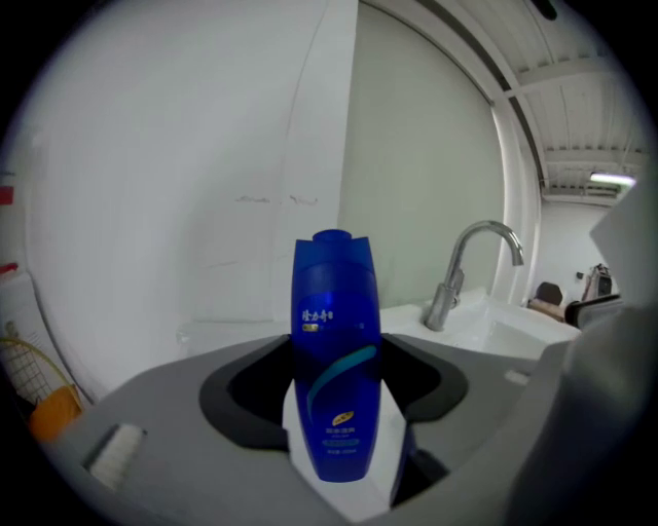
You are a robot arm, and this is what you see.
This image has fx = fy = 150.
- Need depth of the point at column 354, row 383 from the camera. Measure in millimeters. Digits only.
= 67
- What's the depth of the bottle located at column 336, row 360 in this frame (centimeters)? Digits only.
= 7.0
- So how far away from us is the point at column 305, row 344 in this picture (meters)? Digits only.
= 0.076
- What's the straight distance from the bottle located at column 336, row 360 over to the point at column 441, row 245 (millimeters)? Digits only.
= 671
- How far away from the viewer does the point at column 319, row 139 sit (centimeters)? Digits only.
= 20.4
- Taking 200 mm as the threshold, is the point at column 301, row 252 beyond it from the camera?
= No
